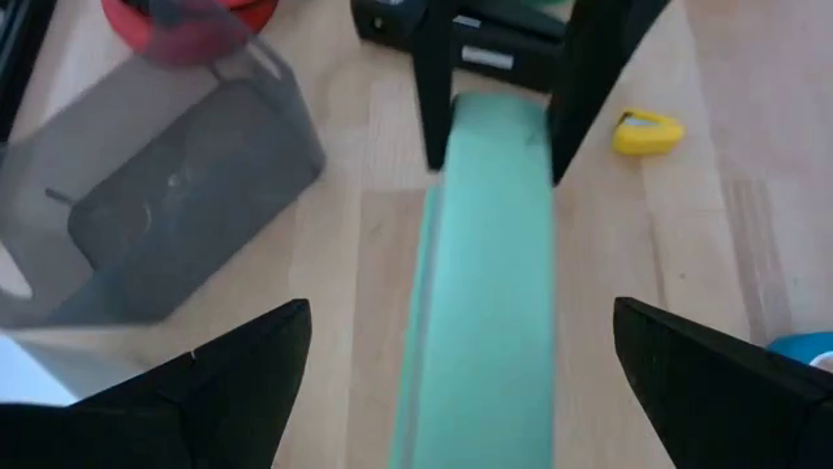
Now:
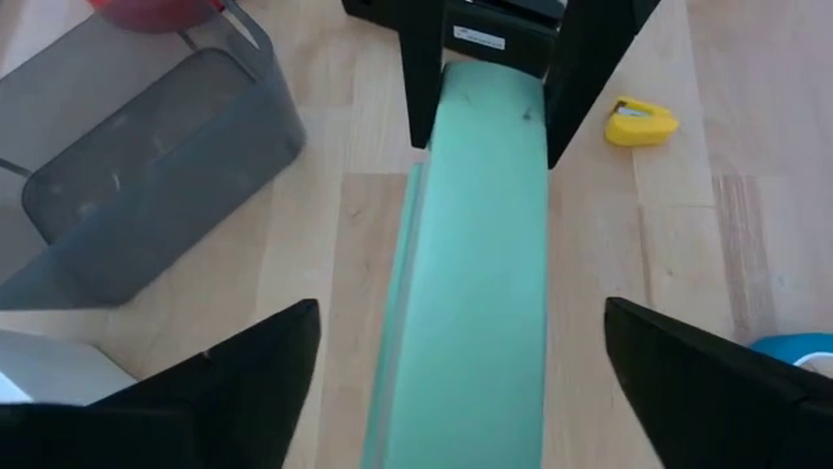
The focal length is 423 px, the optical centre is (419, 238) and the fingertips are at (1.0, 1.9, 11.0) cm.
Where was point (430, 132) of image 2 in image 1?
[443, 156]
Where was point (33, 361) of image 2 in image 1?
[86, 373]
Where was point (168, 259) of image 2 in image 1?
[200, 278]
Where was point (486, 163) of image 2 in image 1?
[496, 182]
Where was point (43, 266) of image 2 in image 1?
[92, 289]
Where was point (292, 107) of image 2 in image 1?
[313, 132]
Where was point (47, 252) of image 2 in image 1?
[95, 276]
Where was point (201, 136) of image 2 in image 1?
[232, 163]
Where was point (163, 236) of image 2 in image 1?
[197, 256]
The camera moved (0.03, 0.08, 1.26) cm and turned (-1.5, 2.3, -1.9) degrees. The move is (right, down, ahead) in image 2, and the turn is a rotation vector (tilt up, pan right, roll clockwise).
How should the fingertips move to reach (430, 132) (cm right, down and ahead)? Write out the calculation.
Same point in image 1: (443, 156)
Lens distortion: small
With the camera's turn undone = (443, 156) rotated by (1.5, -2.3, 1.9) degrees = (429, 145)
Parallax in y = 145 - 132 = 13 px
Pixels from centre = 145 - 238 = -93 px
Depth = (focal length * move down - pixels from centre * move ahead) / parallax = (423 * 0.08 - (-93) * 1.26) / 13 = (33.84 - (-117.18)) / 13 = 151.02 / 13 = 11.6 cm
Right of the camera = (x - centre x) * depth / focal length = (430 - 419) * 11.6 / 423 = 0.3 cm
Down from the camera = (y - centre y) * depth / focal length = (132 - 238) * 11.6 / 423 = -2.9 cm
From the fingertips = (right, down, depth) - fingertips = (0.3, -2.9, 11.6) - (1.0, 1.9, 11.0) = (-0.7, -4.8, 0.6) cm
Would the fingertips close on that exact spot? no
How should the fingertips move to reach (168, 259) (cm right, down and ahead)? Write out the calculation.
Same point in image 1: (200, 278)
Lens distortion: small, but there's too little parallax to triangulate reliably
Depth ~ 26.3 cm
Right of the camera ~ -15.8 cm
Down from the camera ~ 1.3 cm
From the fingertips = (right, down, depth) - fingertips = (-15.8, 1.3, 26.3) - (1.0, 1.9, 11.0) = (-16.8, -0.6, 15.3) cm
Would the fingertips close on that exact spot? no
